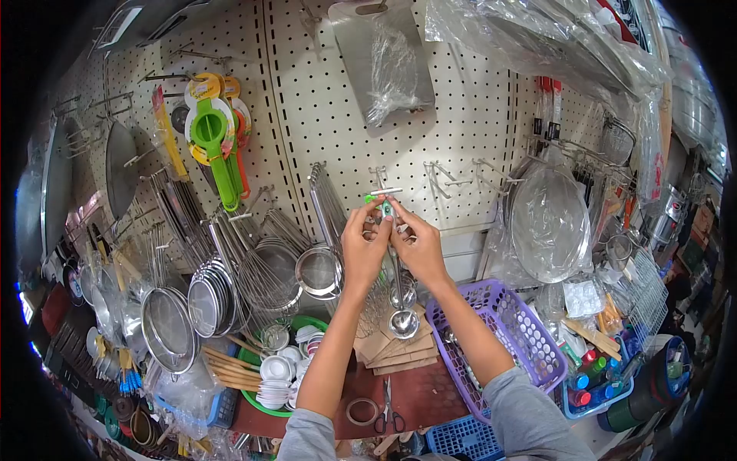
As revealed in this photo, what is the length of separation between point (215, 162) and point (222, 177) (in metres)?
0.028

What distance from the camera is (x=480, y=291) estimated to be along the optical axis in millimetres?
778

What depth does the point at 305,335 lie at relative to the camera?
62.4cm

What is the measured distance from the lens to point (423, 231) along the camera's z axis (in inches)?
14.06

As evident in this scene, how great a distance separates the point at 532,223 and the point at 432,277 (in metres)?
0.375

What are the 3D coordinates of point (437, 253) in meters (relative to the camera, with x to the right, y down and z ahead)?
(0.093, 0.034, 0.364)

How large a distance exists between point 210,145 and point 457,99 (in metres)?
0.473

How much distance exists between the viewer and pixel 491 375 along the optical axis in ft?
1.028

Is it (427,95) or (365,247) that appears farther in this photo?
(427,95)

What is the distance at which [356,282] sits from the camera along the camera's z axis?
1.097 feet

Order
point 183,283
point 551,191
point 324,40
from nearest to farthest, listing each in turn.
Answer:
point 324,40
point 551,191
point 183,283

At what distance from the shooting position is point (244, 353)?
580 millimetres

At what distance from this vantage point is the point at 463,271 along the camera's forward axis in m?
0.754

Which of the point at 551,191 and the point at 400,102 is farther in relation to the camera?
the point at 551,191

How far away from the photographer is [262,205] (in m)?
0.495

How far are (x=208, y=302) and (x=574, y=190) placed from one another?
36.95 inches

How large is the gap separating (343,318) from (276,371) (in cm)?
37.9

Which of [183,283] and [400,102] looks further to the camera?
[183,283]

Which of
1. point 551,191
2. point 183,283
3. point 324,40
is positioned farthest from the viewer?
point 183,283

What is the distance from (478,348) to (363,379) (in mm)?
467

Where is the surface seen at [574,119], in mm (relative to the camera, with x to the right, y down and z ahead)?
(585, -337, 455)

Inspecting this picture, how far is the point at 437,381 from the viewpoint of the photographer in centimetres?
60.5

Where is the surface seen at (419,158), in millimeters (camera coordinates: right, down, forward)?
(90, -160, 490)
